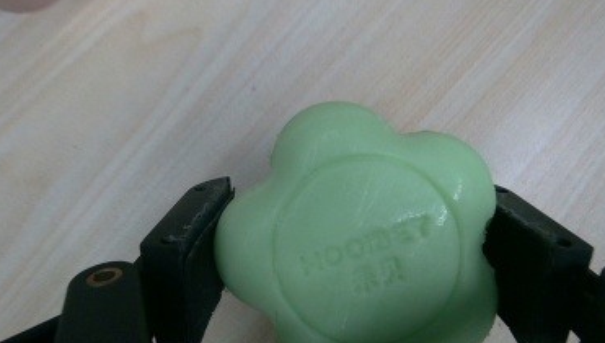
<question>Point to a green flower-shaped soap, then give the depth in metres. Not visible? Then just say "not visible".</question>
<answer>column 361, row 245, 0.072 meters</answer>
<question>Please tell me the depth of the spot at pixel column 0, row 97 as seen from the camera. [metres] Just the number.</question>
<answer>0.140</answer>
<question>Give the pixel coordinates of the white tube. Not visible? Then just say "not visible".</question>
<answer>not visible</answer>
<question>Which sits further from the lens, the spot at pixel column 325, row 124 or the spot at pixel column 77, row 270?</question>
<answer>spot at pixel column 77, row 270</answer>
